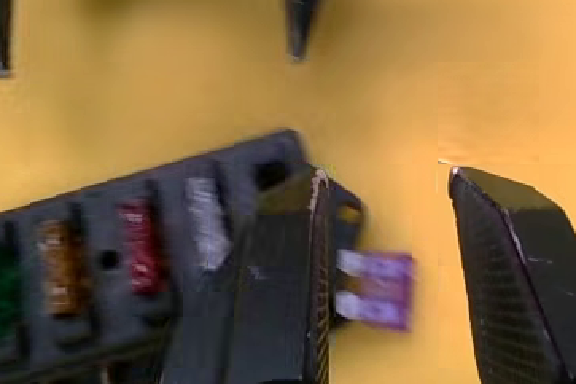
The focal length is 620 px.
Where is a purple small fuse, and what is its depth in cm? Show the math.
Pixel: (376, 281)
Endpoints: (336, 288), (411, 292)
Size in the image = sqrt((411 - 336)^2 + (292 - 288)^2) = 75 px
Physical size ≈ 1.8 cm
Depth = focal length * physical size / size in the image = 620 * 1.8 / 75 = 14.9 cm
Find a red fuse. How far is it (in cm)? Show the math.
Pixel: (136, 214)
Endpoints: (134, 200), (148, 293)
Size in the image = sqrt((148 - 134)^2 + (293 - 200)^2) = 94 px
Physical size ≈ 2.3 cm
Depth = focal length * physical size / size in the image = 620 * 2.3 / 94 = 15.2 cm
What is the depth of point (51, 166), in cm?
17.1
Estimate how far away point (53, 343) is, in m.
0.142
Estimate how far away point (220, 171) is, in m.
0.157
